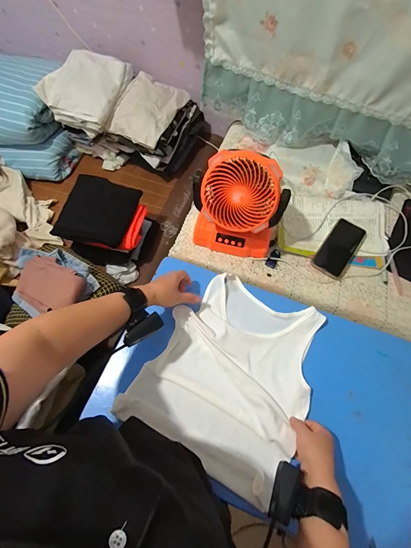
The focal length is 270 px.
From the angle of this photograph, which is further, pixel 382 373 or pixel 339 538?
pixel 382 373

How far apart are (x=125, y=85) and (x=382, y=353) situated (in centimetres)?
127.2

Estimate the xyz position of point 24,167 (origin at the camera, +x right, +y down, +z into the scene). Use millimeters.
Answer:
(-824, -484, 1234)

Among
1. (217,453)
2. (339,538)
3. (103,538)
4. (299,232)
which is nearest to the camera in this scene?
(103,538)

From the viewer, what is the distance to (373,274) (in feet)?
2.21

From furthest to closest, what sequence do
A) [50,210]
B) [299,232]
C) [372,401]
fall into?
[50,210], [299,232], [372,401]

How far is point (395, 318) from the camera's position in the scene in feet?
2.07

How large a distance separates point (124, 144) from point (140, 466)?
3.788 ft

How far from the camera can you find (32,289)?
0.72 meters

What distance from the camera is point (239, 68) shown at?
0.74 meters

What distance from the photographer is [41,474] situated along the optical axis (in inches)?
6.94

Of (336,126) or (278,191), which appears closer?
(278,191)

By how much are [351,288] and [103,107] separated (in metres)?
1.07

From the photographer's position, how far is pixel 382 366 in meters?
0.57

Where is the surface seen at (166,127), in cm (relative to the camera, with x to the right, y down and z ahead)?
(-15.2, -57.9, 107.3)

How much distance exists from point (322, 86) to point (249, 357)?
669 millimetres

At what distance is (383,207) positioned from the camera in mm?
740

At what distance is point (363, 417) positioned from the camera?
54.1 cm

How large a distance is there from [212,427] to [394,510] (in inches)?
12.95

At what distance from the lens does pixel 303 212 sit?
733mm

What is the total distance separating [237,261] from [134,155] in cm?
80.0

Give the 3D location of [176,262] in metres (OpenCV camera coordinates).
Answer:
(-0.071, -0.028, 0.672)

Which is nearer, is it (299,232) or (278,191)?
(278,191)
